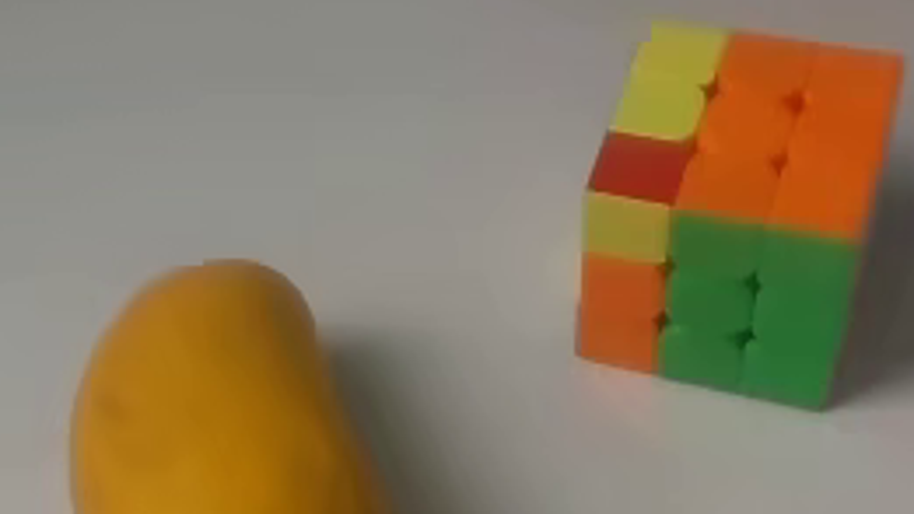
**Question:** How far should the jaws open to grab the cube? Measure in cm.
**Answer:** 5.6 cm

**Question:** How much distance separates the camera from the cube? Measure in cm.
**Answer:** 44.4 cm

